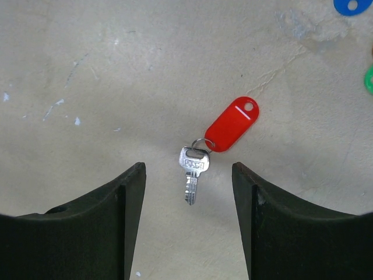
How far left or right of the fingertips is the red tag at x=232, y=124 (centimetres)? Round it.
From here, 3 centimetres to the right.
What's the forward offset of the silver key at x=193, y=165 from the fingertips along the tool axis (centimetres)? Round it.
That'd be 2 centimetres.
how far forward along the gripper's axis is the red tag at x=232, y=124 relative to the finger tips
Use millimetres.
Looks like 36 millimetres.
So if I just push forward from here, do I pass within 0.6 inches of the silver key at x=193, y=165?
no
